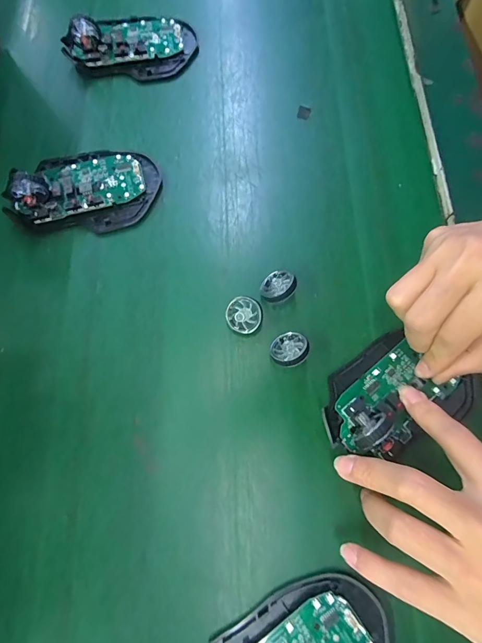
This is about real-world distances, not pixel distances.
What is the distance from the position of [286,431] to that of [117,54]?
354 mm

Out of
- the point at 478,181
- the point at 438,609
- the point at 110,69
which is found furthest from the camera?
the point at 110,69

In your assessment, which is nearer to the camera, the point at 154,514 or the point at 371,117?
the point at 154,514

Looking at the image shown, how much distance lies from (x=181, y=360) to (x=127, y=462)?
0.245ft

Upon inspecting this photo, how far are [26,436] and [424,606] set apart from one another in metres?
0.245

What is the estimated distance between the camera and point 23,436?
0.740 ft

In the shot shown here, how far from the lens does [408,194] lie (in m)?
0.280

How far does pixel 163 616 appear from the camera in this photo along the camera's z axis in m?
0.203

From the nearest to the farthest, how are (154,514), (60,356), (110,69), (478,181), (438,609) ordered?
(438,609) < (154,514) < (60,356) < (478,181) < (110,69)

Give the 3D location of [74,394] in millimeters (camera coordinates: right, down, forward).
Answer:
(-114, 50, 235)

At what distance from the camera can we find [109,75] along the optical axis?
0.312 metres

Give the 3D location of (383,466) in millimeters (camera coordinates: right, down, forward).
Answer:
(77, 78, 184)

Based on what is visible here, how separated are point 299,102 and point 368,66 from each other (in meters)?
0.086

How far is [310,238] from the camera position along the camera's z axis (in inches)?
10.64

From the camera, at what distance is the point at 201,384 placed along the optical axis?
24.1 cm

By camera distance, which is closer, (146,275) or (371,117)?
(146,275)

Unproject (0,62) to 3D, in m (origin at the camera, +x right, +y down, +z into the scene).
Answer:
(-0.237, -0.255, 0.336)

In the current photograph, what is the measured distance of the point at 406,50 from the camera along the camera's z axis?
0.326 metres

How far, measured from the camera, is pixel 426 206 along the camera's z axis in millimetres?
278

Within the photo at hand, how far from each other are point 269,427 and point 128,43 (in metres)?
0.358

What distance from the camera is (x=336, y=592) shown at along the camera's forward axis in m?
0.201

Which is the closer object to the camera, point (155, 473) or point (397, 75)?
point (155, 473)
